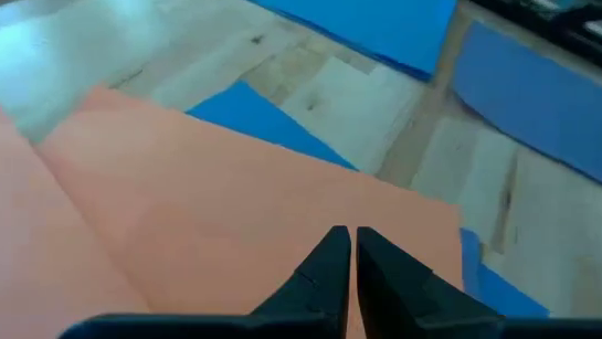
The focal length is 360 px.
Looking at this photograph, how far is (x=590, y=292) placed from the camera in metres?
0.276

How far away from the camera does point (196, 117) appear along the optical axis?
0.966 ft

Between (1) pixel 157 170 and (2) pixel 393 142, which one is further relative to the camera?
(2) pixel 393 142

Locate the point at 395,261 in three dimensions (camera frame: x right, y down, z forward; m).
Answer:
(0.021, 0.021, 0.079)

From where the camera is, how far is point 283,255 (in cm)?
23.6

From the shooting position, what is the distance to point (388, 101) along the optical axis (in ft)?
1.211

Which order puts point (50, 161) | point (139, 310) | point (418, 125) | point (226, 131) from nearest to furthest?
point (139, 310) < point (50, 161) < point (226, 131) < point (418, 125)

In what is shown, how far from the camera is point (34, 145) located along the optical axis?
246mm

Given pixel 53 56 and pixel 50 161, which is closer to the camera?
pixel 50 161

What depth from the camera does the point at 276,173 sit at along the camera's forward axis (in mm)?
276

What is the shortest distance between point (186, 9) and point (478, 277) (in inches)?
14.83

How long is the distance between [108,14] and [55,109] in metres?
0.131

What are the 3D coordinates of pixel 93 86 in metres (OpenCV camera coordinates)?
(-0.164, -0.065, 0.290)

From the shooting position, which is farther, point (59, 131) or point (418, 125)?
point (418, 125)

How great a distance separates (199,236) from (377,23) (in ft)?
1.204

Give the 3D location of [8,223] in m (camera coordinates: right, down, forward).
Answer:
(-0.168, 0.031, 0.209)

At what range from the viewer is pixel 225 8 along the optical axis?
0.404m

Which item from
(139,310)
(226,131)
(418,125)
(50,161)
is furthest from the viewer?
(418,125)

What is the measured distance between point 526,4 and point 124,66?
601mm

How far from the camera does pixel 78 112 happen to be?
271 millimetres

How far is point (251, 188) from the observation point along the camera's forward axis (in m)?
0.263

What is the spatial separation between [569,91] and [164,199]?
21.22 inches

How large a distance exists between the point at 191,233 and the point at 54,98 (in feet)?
0.503
